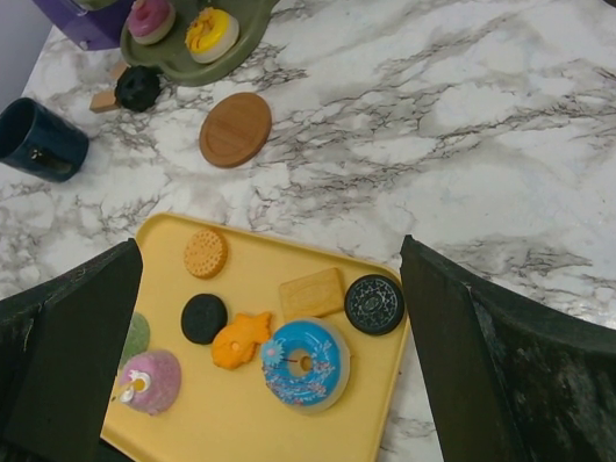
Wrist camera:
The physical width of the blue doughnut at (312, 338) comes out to 2.5 in.
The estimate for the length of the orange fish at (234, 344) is 2.5 in.
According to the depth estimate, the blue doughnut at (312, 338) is 13.5 in from the camera.
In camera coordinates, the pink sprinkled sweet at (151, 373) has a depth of 15.7 in.
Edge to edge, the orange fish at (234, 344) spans 1.2 in.
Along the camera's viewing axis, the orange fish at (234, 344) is 15.3 in out.
